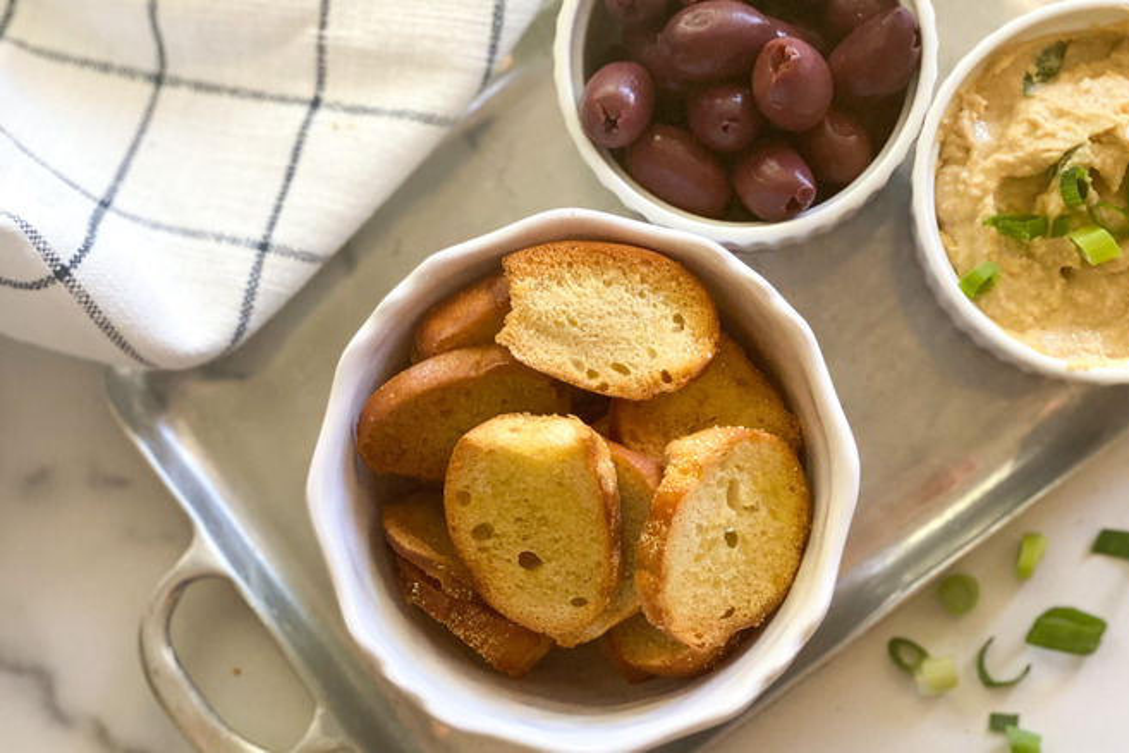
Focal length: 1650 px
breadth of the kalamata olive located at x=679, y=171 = 1.5 centimetres
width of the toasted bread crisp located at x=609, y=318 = 3.2 centimetres
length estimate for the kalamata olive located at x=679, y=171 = 2.5 centimetres
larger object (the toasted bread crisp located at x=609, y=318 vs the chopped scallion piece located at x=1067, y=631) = the toasted bread crisp
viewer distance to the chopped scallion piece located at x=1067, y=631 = 41.3 centimetres
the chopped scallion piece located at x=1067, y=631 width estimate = 1.1 centimetres
